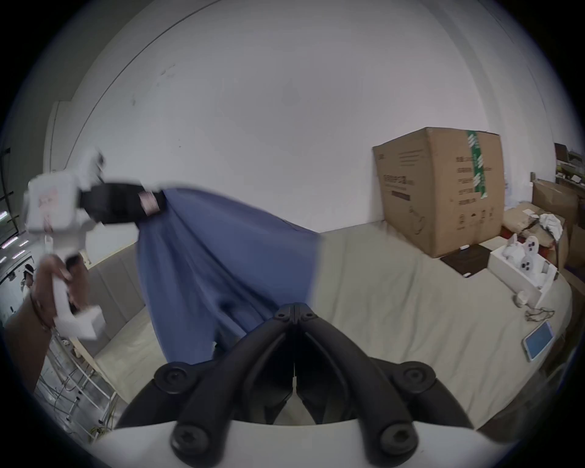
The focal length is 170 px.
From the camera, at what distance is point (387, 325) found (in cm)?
35.8

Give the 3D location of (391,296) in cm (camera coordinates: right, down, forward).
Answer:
(30.0, 19.0, 44.7)

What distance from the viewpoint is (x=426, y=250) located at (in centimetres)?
58.7

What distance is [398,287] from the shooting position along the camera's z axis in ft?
1.543

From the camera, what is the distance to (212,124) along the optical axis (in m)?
1.004

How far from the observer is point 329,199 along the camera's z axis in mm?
1112

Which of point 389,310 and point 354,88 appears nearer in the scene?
point 389,310

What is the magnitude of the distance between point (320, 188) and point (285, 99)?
25.67 inches

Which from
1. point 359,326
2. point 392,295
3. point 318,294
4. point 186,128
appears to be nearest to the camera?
point 359,326

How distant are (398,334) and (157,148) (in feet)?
6.240

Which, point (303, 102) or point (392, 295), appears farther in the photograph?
point (303, 102)

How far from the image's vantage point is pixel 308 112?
93.2 centimetres

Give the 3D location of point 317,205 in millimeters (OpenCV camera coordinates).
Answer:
(166, -194, 1132)

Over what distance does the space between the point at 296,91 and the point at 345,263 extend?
3.603 ft

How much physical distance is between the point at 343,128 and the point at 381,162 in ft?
1.061

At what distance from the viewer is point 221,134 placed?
1.029 meters

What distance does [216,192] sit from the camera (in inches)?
46.05

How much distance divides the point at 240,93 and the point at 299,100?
425mm

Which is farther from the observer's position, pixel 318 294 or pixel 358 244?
pixel 358 244

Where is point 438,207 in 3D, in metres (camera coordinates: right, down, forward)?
(0.532, -0.097, 0.478)

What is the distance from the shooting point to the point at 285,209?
1.165 metres

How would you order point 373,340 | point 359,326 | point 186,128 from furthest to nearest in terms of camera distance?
point 186,128, point 359,326, point 373,340

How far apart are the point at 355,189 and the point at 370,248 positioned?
1.570ft
